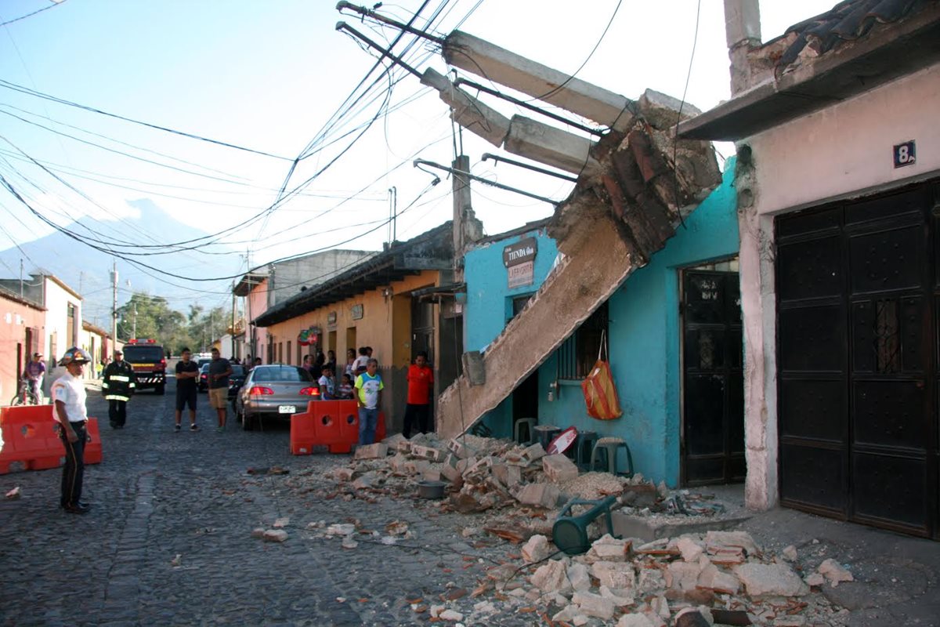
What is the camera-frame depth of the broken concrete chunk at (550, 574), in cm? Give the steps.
Edges: (529, 580), (569, 580)
Physical span parallel to the image plane: about 27.2 cm
Apparent span = 569 - 529 = 40 px
Focal length: about 740 px
Distance from the camera = focal length * physical span / apparent span = 740 * 27.2 / 40 = 503.2 cm
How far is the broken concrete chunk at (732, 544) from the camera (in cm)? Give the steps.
Edges: (704, 541), (758, 545)
Physical span parallel to the image plane: about 37.5 cm
Apparent span = sqrt((758 - 704)^2 + (545 - 541)^2) = 54 px
Distance from the camera = focal length * physical span / apparent span = 740 * 37.5 / 54 = 513.9 cm
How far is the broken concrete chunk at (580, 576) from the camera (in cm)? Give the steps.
Edges: (576, 561), (576, 591)
Physical span parallel to the image plane: about 19.9 cm
Apparent span = 591 - 561 = 30 px
Distance from the camera = focal length * physical span / apparent span = 740 * 19.9 / 30 = 490.9 cm
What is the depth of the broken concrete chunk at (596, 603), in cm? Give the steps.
Edges: (571, 598), (614, 611)
Physical span parallel to the image plane: about 28.0 cm
Apparent span = sqrt((614 - 571)^2 + (611 - 598)^2) = 45 px
Distance from the camera = focal length * physical span / apparent span = 740 * 28.0 / 45 = 460.4 cm
